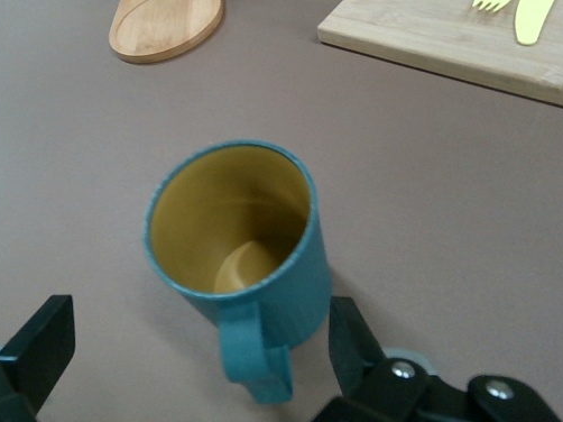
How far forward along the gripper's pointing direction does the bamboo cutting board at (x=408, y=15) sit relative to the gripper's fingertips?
22.2cm
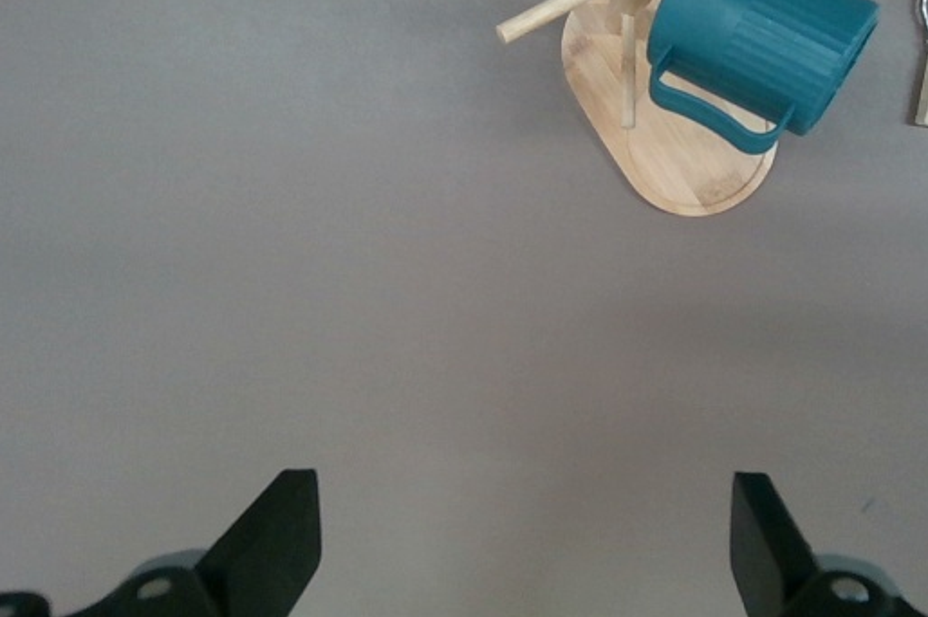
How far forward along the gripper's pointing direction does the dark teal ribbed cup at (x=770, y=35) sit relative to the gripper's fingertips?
18.8cm
